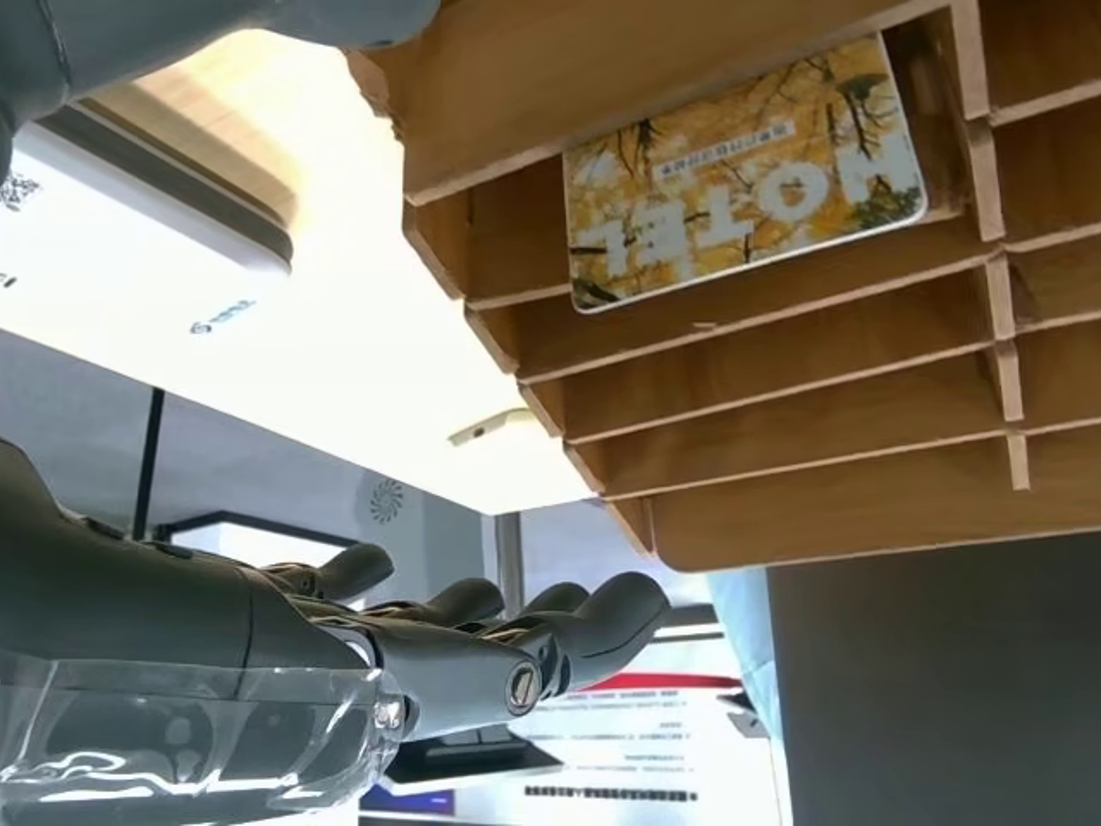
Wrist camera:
Q: Actual length of the yellow ID card at pixel (747, 179), please.
A: 54 mm.
